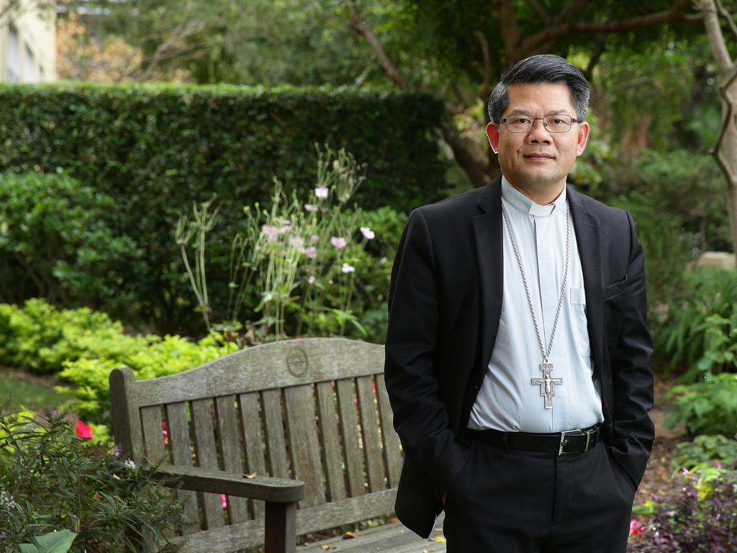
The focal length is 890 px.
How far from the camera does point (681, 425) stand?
6.75m

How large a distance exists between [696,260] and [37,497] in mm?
12364

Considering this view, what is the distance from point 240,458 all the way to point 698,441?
3.63 m

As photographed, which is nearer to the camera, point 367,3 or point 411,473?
point 411,473

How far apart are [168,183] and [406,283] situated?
24.2ft

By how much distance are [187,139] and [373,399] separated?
607 cm

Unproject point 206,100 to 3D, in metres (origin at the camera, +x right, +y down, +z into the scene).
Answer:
(-1.68, -1.83, 9.22)

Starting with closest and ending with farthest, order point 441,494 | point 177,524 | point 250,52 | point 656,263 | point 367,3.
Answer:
point 441,494 < point 177,524 < point 656,263 < point 367,3 < point 250,52

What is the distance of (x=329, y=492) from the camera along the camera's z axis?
366cm

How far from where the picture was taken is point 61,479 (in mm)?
2639

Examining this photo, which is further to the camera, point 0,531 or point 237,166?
point 237,166

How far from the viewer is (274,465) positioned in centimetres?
351

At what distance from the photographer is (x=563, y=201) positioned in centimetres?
244

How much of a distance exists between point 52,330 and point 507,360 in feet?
22.2

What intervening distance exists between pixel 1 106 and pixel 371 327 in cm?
553

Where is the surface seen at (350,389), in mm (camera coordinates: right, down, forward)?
(-78, 481, 3793)

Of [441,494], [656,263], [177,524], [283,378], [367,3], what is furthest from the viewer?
[367,3]

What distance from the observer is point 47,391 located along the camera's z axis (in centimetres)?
755

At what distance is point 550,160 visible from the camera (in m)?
2.30

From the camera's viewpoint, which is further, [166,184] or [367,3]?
[367,3]

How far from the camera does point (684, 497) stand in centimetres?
418

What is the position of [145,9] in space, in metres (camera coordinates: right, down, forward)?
(-5.17, -6.19, 20.56)

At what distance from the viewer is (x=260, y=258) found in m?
6.06
